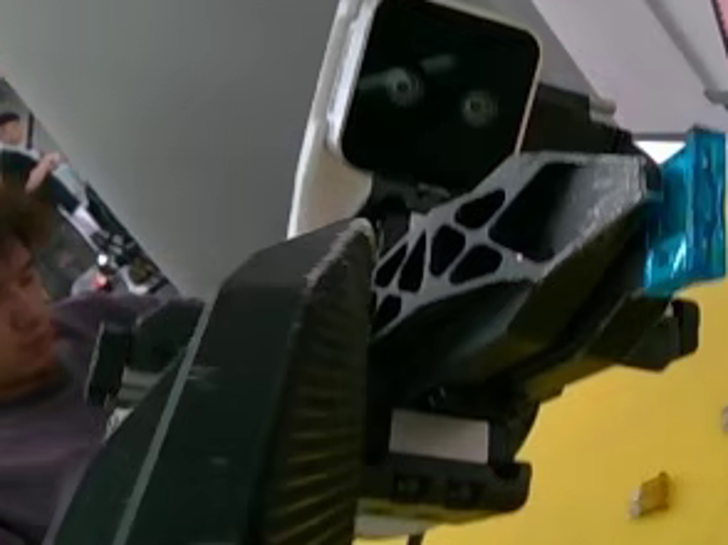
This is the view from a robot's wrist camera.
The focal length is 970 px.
How far from the camera would you say the spot at [682, 501] is? Answer: 38.9 centimeters
What's the z-distance of the spot at [461, 246] from the camera? Answer: 14.3 centimeters
From the camera's point of view, which is nearer: the spot at [560, 120] or the spot at [657, 494]? Answer: The spot at [560, 120]
what is distance of the spot at [105, 484] to the camera Answer: 6.7 centimeters
From the spot at [560, 120], how far is the spot at [461, 246]? Answer: 9.6 centimeters
How much distance separates the camera from the spot at [595, 219]? Answer: 11.7 centimeters
Can you tell how far the spot at [323, 214] is from the camera? Answer: 21.1 centimeters
how far the spot at [657, 494] from the spot at [105, 484] Answer: 36.4 centimeters
